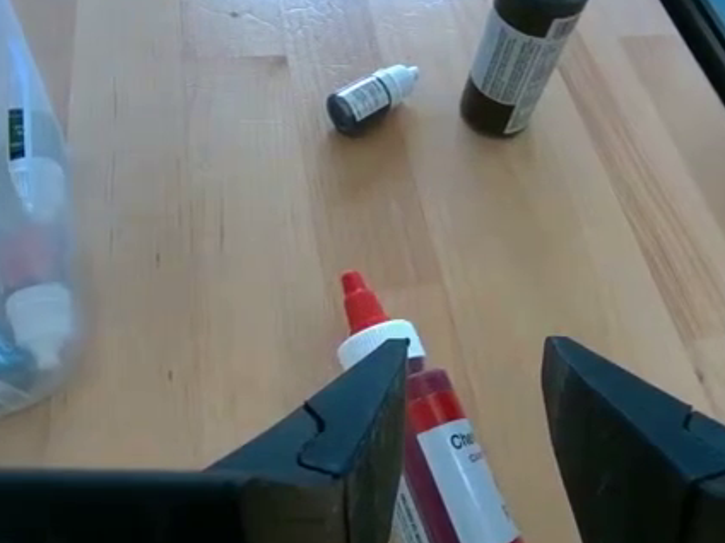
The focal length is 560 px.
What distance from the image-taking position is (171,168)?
0.23 meters

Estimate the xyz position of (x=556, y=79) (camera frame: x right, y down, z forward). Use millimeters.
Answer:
(103, -102, 283)

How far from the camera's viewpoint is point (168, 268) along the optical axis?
213 mm

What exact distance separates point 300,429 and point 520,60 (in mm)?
196

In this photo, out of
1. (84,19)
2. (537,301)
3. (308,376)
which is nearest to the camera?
(308,376)

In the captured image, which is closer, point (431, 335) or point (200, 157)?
point (431, 335)

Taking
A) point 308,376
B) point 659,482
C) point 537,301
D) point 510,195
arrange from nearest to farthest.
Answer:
point 659,482, point 308,376, point 537,301, point 510,195

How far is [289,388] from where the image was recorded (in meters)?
0.20

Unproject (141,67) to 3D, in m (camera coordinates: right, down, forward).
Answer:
(-0.100, -0.093, 0.258)

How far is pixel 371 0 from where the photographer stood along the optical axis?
0.30 metres

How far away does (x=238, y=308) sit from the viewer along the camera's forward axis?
208 mm

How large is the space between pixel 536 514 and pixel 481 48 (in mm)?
184

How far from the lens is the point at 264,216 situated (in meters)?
0.23

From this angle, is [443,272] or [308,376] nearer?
[308,376]

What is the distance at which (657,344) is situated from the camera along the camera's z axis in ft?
0.71

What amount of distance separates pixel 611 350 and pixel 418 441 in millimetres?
101

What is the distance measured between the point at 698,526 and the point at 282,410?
15.4 cm

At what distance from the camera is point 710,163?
26.5 centimetres

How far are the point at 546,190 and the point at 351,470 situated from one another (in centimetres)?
21.3

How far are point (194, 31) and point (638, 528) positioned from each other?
0.28m

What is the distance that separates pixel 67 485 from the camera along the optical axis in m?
0.04

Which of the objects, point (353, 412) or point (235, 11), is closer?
point (353, 412)

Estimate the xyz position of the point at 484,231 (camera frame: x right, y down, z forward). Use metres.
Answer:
(0.053, -0.017, 0.234)
